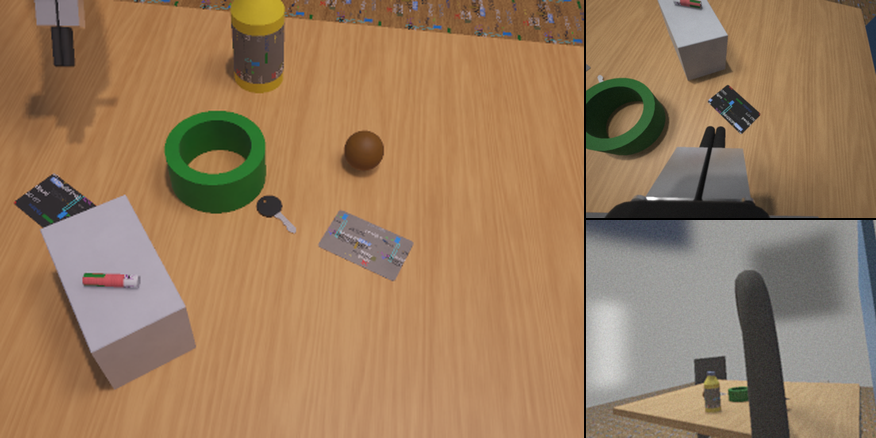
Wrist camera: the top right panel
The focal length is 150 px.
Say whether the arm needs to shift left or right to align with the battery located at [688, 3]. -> Left.
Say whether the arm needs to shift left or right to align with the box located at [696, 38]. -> Left.
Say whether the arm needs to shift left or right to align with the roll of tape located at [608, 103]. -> Left.
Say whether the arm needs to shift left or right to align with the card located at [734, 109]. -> Right.
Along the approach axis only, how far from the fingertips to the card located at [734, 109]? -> Approximately 143 millimetres.
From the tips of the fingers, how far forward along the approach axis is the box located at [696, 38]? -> Approximately 127 millimetres.
